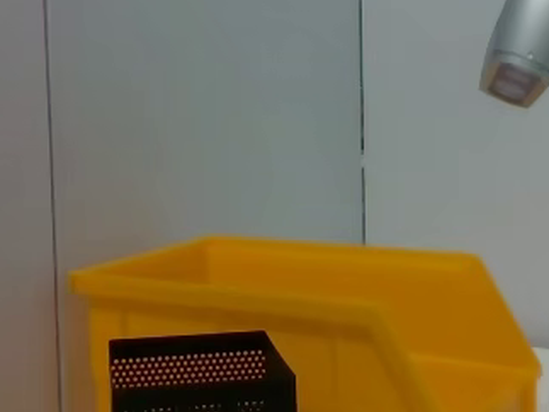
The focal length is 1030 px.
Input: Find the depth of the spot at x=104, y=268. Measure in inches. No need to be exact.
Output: Its depth is about 23 in.
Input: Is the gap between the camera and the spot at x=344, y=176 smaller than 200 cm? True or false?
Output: true
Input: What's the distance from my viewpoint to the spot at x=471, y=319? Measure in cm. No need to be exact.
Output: Approximately 59 cm.
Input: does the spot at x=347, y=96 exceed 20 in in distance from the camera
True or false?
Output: true
